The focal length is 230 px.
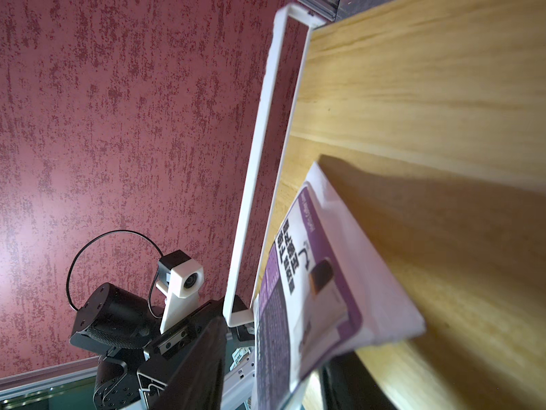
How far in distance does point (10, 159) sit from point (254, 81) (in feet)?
1.774

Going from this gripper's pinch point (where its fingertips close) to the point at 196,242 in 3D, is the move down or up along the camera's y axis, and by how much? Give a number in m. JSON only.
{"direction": "down", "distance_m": 0.054}

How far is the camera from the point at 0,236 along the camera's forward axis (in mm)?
466

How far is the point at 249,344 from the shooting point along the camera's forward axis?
12.17 inches

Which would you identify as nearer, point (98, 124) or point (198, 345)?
point (198, 345)

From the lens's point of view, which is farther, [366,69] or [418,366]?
[366,69]

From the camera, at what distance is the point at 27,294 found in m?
0.526

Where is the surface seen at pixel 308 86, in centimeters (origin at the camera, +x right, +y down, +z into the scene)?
(2.2, -6.9, 14.4)

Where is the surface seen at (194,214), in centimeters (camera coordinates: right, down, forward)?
(-22.7, 2.5, 65.2)

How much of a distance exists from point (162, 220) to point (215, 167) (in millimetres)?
195

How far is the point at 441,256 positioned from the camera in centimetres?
7.9

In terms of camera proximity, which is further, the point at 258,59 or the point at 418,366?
the point at 258,59

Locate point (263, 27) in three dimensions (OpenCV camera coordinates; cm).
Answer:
(-2.6, -41.6, 56.9)

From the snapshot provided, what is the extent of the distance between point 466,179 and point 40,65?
25.17 inches

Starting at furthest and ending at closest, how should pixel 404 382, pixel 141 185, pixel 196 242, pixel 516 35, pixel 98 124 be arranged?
pixel 196 242
pixel 141 185
pixel 98 124
pixel 404 382
pixel 516 35

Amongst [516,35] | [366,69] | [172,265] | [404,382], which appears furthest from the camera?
[172,265]

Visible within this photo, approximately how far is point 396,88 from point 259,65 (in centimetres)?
58.9

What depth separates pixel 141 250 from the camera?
0.618 metres

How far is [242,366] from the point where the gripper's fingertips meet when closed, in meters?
0.497

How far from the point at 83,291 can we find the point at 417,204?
0.766m

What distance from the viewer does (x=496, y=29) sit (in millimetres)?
69

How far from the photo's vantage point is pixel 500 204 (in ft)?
0.221

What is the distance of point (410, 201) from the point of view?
8.8 centimetres

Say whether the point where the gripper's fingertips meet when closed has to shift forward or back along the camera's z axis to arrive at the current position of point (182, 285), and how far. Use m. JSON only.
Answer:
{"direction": "forward", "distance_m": 0.158}

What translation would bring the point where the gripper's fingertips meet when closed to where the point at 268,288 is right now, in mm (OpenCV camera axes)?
(-1, -6, 32)

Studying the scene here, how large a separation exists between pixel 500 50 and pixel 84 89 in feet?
2.010

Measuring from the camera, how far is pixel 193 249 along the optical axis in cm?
69.0
